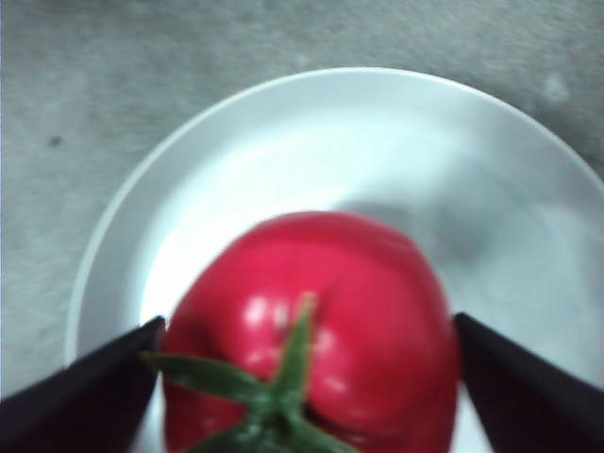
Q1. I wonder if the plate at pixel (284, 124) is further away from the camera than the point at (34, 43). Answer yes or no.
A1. No

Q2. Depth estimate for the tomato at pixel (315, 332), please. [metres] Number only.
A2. 0.081

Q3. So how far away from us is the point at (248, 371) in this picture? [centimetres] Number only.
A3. 8.1

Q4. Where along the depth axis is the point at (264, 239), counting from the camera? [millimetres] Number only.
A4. 93

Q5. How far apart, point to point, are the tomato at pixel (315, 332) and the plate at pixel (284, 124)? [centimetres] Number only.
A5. 8.9

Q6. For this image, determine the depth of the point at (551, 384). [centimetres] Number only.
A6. 8.2

